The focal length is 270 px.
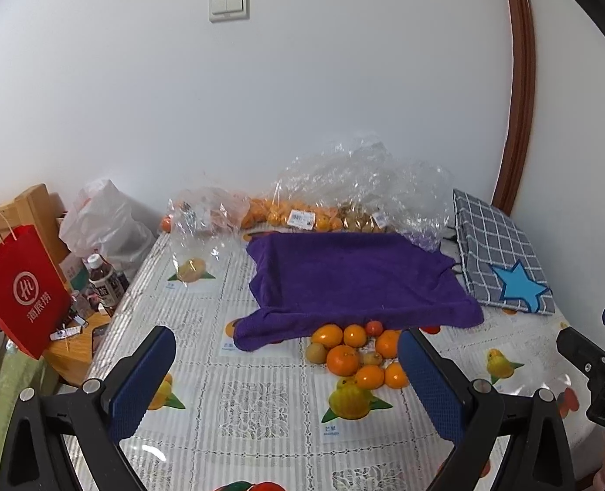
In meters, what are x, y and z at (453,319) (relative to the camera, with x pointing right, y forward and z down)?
(0.240, 0.367, 0.114)

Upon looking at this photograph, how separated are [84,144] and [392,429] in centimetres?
92.3

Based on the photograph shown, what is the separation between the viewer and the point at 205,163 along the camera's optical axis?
61.6 centimetres

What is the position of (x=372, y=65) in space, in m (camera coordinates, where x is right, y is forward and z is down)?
(0.169, 0.511, -0.421)

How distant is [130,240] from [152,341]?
1.995ft

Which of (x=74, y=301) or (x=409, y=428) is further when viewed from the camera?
(x=74, y=301)

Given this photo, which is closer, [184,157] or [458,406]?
[458,406]

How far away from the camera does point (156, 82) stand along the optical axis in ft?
1.595

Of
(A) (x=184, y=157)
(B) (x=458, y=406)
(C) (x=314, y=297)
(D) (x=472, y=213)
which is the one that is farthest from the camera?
(A) (x=184, y=157)

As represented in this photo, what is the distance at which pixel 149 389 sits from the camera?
76mm

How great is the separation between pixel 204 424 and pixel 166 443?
53mm

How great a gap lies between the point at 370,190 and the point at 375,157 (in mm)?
95

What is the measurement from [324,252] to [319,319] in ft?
0.613

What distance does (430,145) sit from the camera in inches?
24.55

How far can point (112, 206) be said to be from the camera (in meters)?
0.498

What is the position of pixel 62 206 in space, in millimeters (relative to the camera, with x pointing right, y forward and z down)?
(-791, 620, -137)

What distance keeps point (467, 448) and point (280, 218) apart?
0.572 meters

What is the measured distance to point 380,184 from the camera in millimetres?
568

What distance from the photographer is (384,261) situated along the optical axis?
503 millimetres

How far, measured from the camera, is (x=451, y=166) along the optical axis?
657 millimetres

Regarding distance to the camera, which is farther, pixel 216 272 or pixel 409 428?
pixel 216 272

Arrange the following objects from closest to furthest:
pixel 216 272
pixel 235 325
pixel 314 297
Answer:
1. pixel 235 325
2. pixel 314 297
3. pixel 216 272

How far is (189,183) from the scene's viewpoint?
0.640 metres
